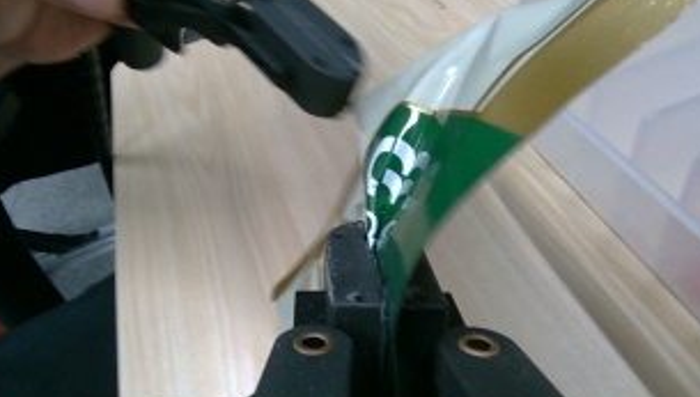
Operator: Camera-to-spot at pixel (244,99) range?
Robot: The camera is 36.1 centimetres from the spot at pixel (244,99).
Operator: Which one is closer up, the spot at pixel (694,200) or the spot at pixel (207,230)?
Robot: The spot at pixel (694,200) is nearer the lens.
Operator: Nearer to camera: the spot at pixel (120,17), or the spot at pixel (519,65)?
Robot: Should be the spot at pixel (519,65).
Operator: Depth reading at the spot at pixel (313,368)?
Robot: The spot at pixel (313,368) sits about 6.3 centimetres away.
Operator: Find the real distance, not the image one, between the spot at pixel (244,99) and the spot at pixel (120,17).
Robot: I get 20.4 centimetres.
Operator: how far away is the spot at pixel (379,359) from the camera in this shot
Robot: Maybe 7.6 centimetres.
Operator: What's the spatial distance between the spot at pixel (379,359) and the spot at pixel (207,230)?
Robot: They're about 22.1 centimetres apart.
